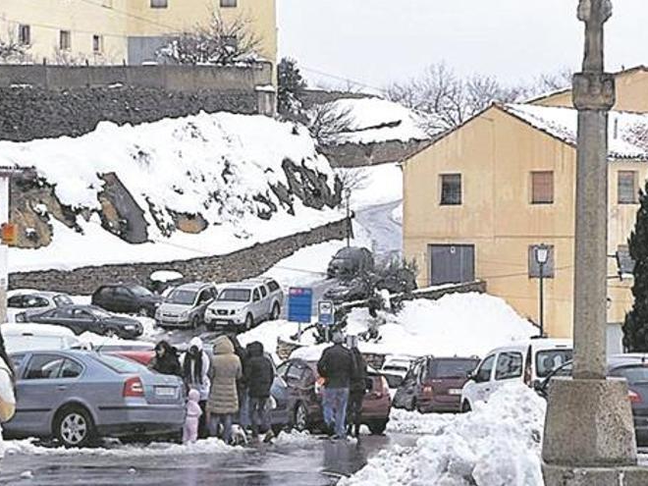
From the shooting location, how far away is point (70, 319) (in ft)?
172

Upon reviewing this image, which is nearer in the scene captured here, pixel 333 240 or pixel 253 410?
pixel 253 410

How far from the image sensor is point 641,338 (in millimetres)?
41847

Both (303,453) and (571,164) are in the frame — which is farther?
(571,164)

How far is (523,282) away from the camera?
59086 millimetres

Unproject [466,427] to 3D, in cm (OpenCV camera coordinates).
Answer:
(150, 194, 1707)

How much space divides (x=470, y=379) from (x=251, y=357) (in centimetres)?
609

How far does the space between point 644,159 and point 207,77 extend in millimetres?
25772

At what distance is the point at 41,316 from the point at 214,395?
92.3ft

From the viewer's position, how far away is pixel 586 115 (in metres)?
13.3

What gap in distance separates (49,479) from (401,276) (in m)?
39.8

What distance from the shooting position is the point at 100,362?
76.7ft

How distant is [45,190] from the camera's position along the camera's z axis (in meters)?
65.9

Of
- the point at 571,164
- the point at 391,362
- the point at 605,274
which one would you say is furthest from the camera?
the point at 571,164

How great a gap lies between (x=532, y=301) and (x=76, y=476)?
41134 mm

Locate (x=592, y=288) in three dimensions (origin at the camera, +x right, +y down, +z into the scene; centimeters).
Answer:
(216, 36, 1307)

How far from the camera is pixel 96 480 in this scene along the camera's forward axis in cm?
1832

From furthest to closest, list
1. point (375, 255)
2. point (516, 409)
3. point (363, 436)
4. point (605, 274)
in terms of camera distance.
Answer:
point (375, 255)
point (363, 436)
point (516, 409)
point (605, 274)

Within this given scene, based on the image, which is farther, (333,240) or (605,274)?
(333,240)

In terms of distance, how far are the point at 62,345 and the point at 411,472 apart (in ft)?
50.0

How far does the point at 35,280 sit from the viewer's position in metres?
61.4

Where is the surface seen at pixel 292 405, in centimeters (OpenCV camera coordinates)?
(-56, 284, 2821)

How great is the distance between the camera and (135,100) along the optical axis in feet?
249
